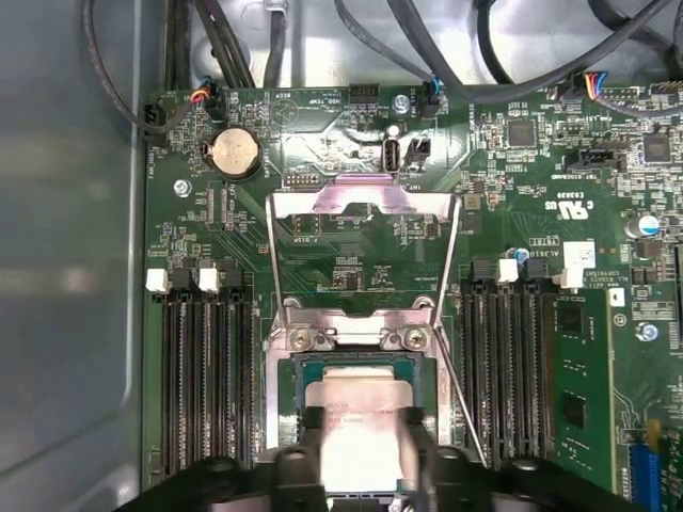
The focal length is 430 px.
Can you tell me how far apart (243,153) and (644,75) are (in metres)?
0.182

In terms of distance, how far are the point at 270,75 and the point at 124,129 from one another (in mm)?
70

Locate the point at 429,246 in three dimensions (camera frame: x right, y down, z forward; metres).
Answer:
(0.038, -0.006, 0.179)

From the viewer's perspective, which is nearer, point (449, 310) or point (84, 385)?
point (84, 385)

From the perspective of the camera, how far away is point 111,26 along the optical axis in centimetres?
16.0

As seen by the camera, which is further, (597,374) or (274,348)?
(274,348)

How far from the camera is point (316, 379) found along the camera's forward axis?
16.6 cm

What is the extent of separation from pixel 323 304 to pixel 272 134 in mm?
76

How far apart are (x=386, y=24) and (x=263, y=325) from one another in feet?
0.497

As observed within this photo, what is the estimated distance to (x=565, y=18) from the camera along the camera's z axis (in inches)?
7.80

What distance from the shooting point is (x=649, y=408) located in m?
0.172

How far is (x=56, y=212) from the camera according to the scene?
0.418 feet

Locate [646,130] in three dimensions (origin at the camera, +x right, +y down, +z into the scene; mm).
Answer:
(133, -56, 181)

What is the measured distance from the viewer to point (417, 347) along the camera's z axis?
0.170 meters

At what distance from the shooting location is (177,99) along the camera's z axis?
0.603 ft

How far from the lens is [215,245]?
0.591ft
